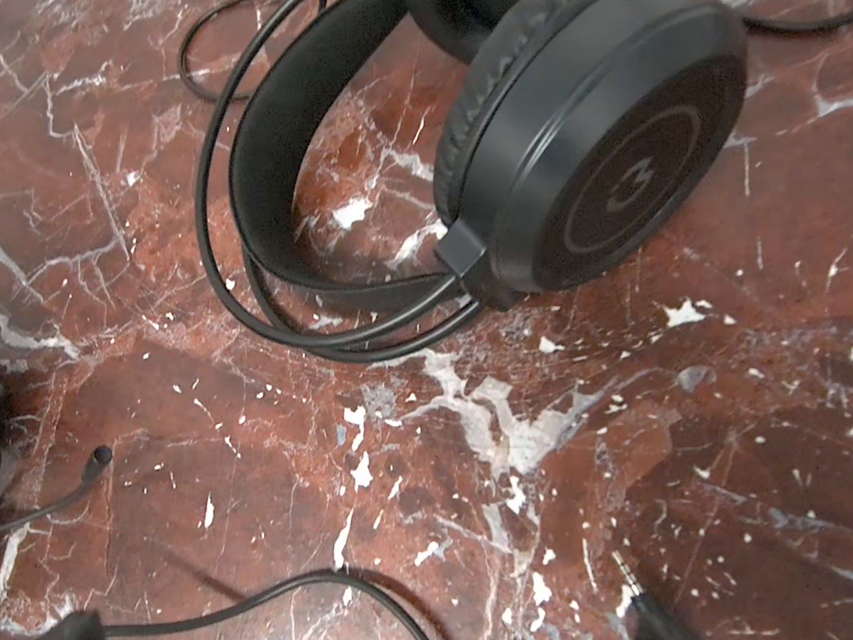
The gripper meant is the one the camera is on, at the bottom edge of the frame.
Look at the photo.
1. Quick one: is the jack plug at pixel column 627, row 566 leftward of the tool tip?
No.
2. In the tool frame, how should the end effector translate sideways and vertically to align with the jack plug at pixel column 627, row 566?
0.096m right; 0.067m down.
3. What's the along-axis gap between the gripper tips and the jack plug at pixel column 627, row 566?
0.071m.
